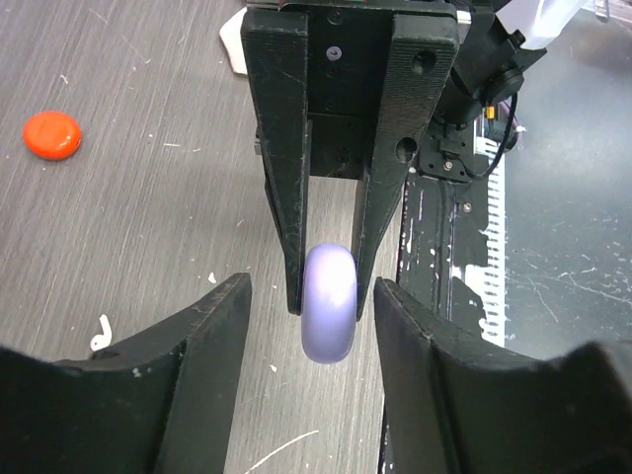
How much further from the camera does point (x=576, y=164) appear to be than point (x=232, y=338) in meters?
0.40 meters
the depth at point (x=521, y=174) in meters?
0.49 meters
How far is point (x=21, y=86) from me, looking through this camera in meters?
0.40 meters
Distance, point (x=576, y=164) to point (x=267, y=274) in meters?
0.44 meters
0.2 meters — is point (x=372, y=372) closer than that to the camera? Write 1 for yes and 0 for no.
0
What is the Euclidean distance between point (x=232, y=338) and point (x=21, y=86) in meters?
0.45 meters
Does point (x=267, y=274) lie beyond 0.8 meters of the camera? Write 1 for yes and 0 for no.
0
